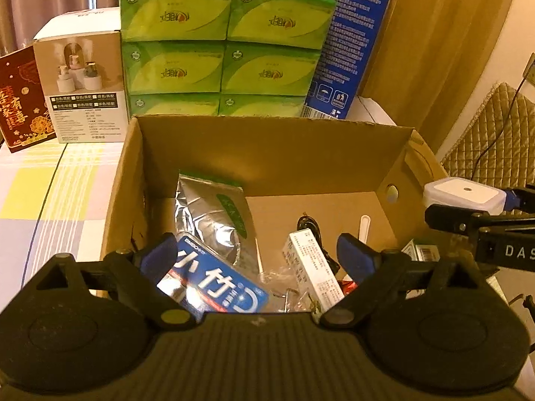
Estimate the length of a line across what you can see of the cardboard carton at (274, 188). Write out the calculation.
Physical size ≈ 16.6 cm
Edges: (270, 269), (279, 117)
Apparent size = √((279 - 270)² + (269 - 117)²) = 152 px
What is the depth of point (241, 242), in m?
0.239
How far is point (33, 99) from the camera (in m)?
0.301
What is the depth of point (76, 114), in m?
0.340
